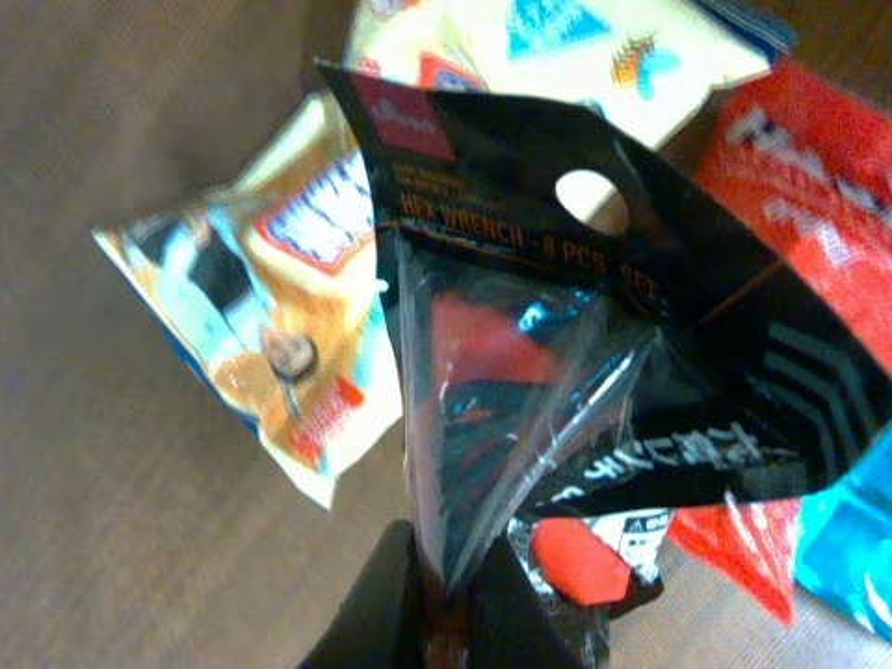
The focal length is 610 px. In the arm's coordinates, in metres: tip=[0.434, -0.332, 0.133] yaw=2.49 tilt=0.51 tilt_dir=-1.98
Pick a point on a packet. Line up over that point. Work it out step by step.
Packet: pixel (249, 266)
Where the gripper would land: (490, 447)
Gap right in the image ≈ -0.079 m
Gap up in the image ≈ 0.063 m
Image right, in the arm's axes = (cos(yaw), sin(yaw)) = (cos(2.49), sin(2.49)) = (-0.795, 0.606)
Image up, in the arm's axes = (-sin(yaw), cos(yaw)) = (-0.606, -0.795)
Move = gap right × image right + gap up × image up = -0.079 × (-0.795, 0.606) + 0.063 × (-0.606, -0.795) = (0.025, -0.098) m
Goal = tip + move = (0.434, -0.332) + (0.025, -0.098) = (0.459, -0.430) m
Length of the move = √(0.025² + (-0.098)²) = 0.101 m
Lined up before moving (within 0.02 m)? 0.101 ≥ 0.02, so no
